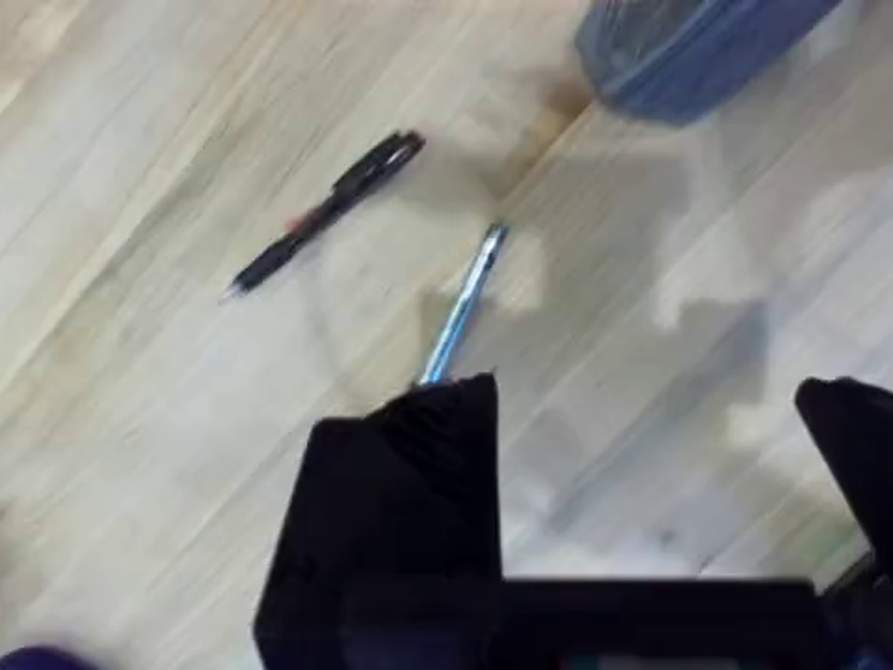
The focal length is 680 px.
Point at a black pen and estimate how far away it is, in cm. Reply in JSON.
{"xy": [399, 147], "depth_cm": 35.2}
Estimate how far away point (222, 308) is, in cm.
37.8
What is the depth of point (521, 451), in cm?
38.4
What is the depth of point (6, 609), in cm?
41.6
